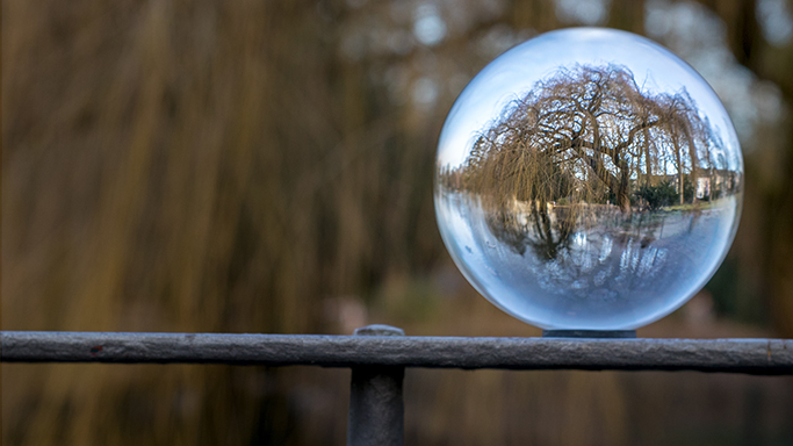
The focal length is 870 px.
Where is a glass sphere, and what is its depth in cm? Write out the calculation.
Location: (588, 181)
Endpoints: (437, 179), (743, 181)
Size in the image = √((743 − 437)² + (181 − 179)²) = 306 px
Real size ≈ 8.0 cm
Distance from the camera = focal length × real size / size in the image = 870 × 8.0 / 306 = 22.7 cm
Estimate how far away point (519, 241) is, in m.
0.227
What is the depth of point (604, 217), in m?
0.221
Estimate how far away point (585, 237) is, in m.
0.223
